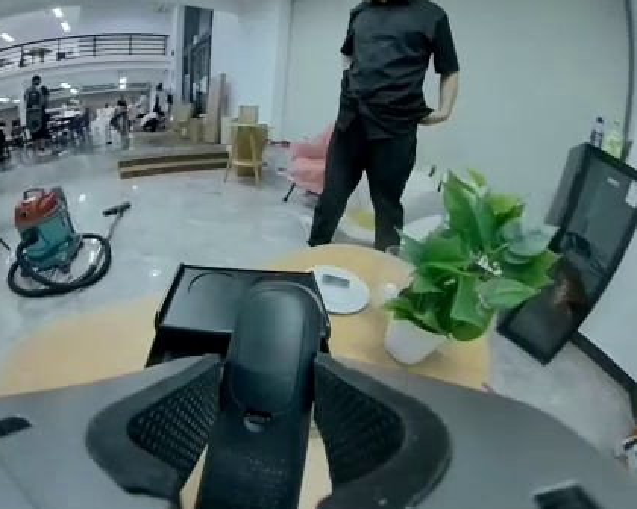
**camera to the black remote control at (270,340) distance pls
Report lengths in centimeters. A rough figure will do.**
Its depth is about 10 centimeters.

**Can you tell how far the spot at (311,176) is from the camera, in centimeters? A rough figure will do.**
Looks like 190 centimeters.

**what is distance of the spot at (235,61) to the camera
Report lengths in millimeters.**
2953 millimeters, roughly.

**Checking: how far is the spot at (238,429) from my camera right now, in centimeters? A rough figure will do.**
Roughly 9 centimeters from the viewpoint.

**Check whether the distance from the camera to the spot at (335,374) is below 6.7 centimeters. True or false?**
False.

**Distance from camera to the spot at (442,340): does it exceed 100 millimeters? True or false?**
True.

